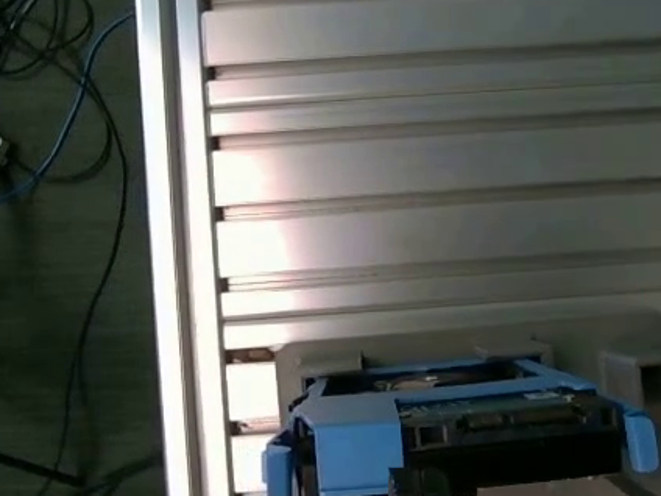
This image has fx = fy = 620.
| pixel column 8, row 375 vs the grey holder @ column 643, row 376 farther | Pixel column 8, row 375. |
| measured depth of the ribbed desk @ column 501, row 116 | 34.5 centimetres. |
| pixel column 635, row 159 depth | 33.9 centimetres. |
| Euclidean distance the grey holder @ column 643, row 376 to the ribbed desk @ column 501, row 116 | 16.2 centimetres. |
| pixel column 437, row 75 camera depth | 34.8 centimetres. |
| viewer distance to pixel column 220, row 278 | 35.0 centimetres. |
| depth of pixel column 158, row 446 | 117.8 centimetres. |
